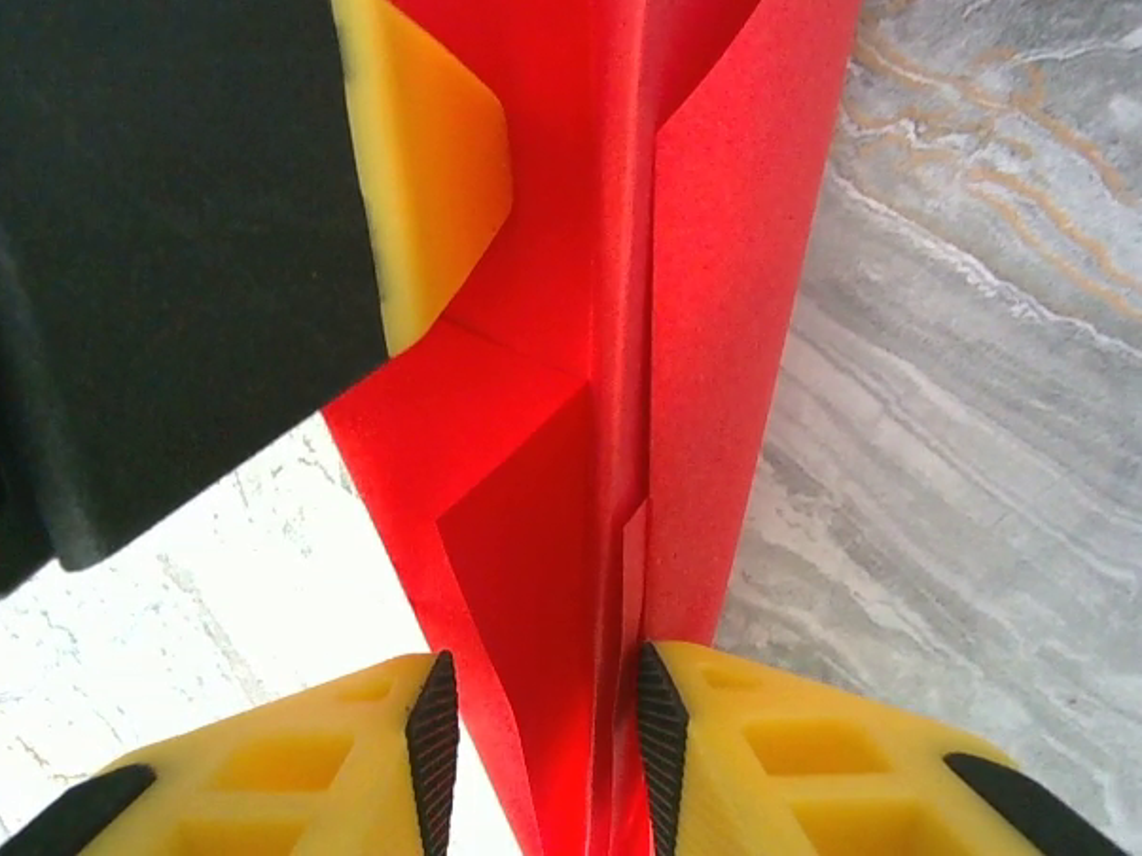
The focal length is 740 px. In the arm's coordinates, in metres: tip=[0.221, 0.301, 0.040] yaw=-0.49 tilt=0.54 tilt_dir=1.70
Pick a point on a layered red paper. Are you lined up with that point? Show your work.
Layered red paper: at (550, 459)
Spot straight below the gripper: (580, 642)
Offset right in the picture: about -0.003 m
Offset up in the picture: about 0.027 m
Picture right, in the arm's axes = (cos(yaw), sin(yaw)) = (cos(-0.49), sin(-0.49)) = (0.882, -0.471)
Picture up, in the arm's axes = (-sin(yaw), cos(yaw)) = (0.471, 0.882)
Move = offset right * picture right + offset up * picture up = -0.003 * (0.882, -0.471) + 0.027 * (0.471, 0.882) = (0.010, 0.025) m
Target = tip + move = (0.221, 0.301) + (0.010, 0.025) = (0.231, 0.326) m
Distance to move = sqrt(0.010^2 + 0.025^2) = 0.027 m
Lined up (within 0.02 m)? 0.027 >= 0.02, so no
